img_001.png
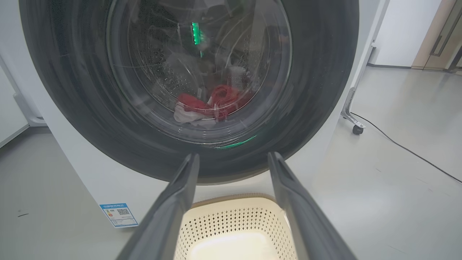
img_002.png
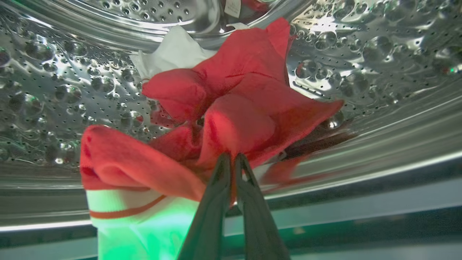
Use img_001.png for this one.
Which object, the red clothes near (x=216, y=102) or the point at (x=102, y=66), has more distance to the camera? red clothes near (x=216, y=102)
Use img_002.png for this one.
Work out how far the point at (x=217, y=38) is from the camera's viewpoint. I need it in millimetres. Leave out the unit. 276
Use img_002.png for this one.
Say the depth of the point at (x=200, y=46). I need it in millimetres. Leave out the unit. 269
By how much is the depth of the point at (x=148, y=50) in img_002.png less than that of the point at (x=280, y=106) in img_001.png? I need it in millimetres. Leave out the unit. 77
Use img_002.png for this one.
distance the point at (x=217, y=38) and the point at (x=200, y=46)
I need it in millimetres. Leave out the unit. 33
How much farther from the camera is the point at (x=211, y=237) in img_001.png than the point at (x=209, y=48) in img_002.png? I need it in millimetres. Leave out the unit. 202
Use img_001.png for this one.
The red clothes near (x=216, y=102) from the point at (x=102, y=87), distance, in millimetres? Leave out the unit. 209
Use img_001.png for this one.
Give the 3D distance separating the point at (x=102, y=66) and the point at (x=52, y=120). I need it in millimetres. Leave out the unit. 141
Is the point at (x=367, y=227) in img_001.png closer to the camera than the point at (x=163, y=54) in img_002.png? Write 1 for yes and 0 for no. 0
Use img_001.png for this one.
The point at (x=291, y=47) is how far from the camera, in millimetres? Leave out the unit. 292
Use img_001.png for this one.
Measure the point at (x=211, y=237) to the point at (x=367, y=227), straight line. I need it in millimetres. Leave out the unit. 555
